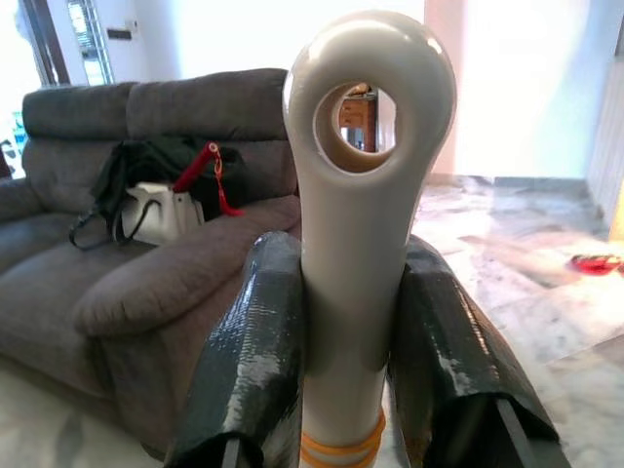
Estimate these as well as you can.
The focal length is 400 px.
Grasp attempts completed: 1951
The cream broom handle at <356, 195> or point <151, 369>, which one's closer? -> The cream broom handle at <356, 195>
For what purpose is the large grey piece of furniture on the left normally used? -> Sitting or reclining.
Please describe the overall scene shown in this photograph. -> The photograph shows a bright indoor living area with a grey upholstered sofa on the left and a glossy, marble-like floor. In the foreground, two dark gripper fingers are positioned around an upright cream handle with a hole at its top. A white bag and some dark fabric rest on the sofa.
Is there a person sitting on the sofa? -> No, there is not.
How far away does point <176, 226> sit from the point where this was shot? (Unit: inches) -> Approx. 43.2 inches
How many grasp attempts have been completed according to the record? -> 1951 grasp attempts.
